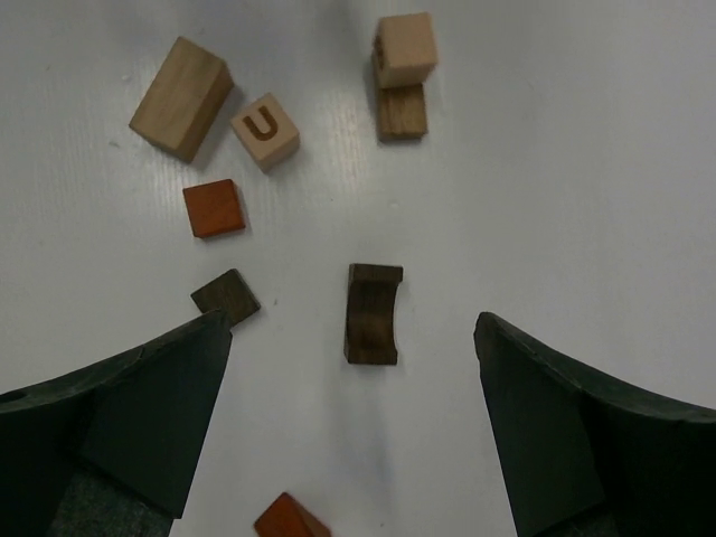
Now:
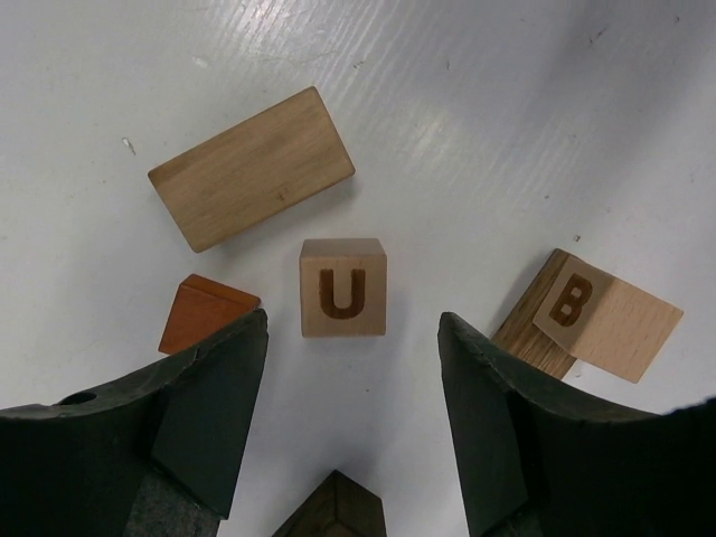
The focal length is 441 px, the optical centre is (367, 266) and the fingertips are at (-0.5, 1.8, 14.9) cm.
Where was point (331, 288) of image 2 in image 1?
[255, 127]
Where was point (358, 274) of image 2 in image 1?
[263, 109]
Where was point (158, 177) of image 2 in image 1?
[134, 123]
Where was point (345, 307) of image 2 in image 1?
[267, 131]
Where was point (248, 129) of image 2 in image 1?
[163, 74]
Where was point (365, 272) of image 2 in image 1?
[266, 106]
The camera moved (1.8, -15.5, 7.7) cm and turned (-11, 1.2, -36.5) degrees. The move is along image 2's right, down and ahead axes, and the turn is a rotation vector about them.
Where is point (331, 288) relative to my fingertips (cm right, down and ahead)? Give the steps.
Match in image 1: (255, 127)
Lens distortion: small
With the camera's turn undone = (255, 127) rotated by (11, -1.2, 36.5) degrees = (378, -17)
Parallax in y = -17 - 288 = -305 px
Pixels from centre = -17 - 266 = -283 px
Depth = (focal length * move down - pixels from centre * move ahead) / parallax = (441 * (-15.5) - (-283) * 7.7) / (-305) = (-6835.5 - (-2179.1)) / (-305) = -4656.4 / (-305) = 15.3 cm
Right of the camera = (x - centre x) * depth / focal length = (331 - 367) * 15.3 / 441 = -1.2 cm
Down from the camera = (y - centre y) * depth / focal length = (288 - 266) * 15.3 / 441 = 0.8 cm
Offset = (right, down, depth) - fingertips = (-1.2, 0.8, 15.3) - (-0.5, 1.8, 14.9) = (-0.7, -1.0, 0.4) cm
Between the fingers? maybe
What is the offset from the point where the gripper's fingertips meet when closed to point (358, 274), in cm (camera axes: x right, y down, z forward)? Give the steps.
Match in image 1: (263, 109)
Lens distortion: small
With the camera's turn undone = (263, 109) rotated by (11, -1.2, 36.5) degrees = (397, -29)
Parallax in y = -29 - 274 = -303 px
Pixels from centre = -29 - 266 = -295 px
Depth = (focal length * move down - pixels from centre * move ahead) / parallax = (441 * (-15.5) - (-295) * 7.7) / (-303) = (-6835.5 - (-2271.5)) / (-303) = -4564 / (-303) = 15.1 cm
Right of the camera = (x - centre x) * depth / focal length = (358 - 367) * 15.1 / 441 = -0.3 cm
Down from the camera = (y - centre y) * depth / focal length = (274 - 266) * 15.1 / 441 = 0.3 cm
Offset = (right, down, depth) - fingertips = (-0.3, 0.3, 15.1) - (-0.5, 1.8, 14.9) = (0.2, -1.5, 0.2) cm
Between the fingers? maybe
